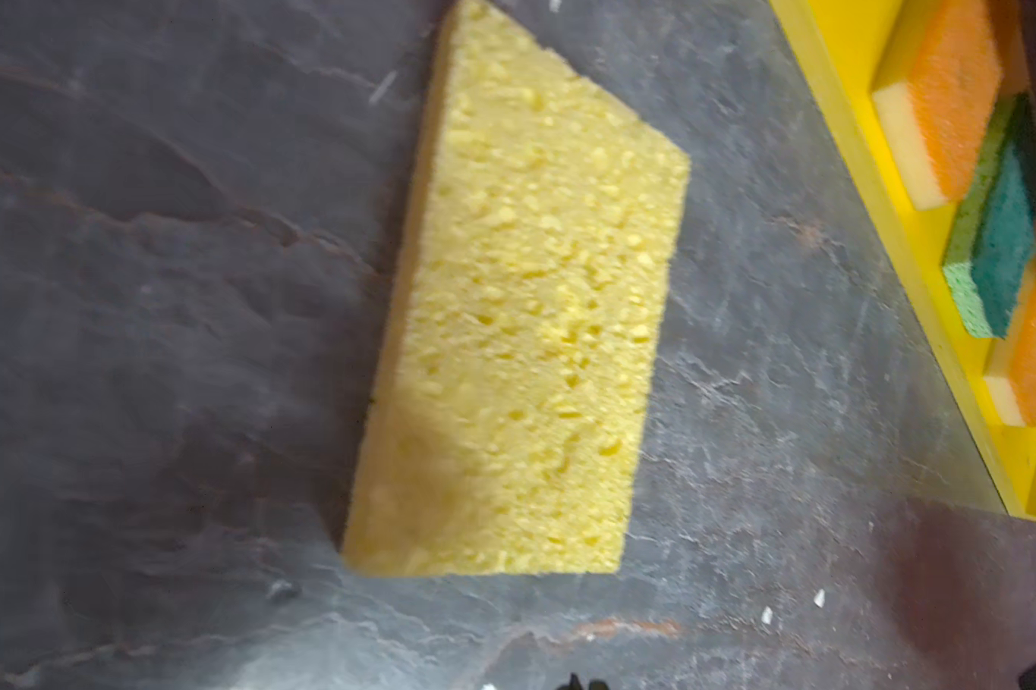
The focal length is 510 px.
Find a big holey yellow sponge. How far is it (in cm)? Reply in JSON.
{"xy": [503, 431], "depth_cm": 12.4}
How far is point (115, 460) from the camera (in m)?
0.094
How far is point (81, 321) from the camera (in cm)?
9.0
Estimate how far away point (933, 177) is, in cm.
24.1
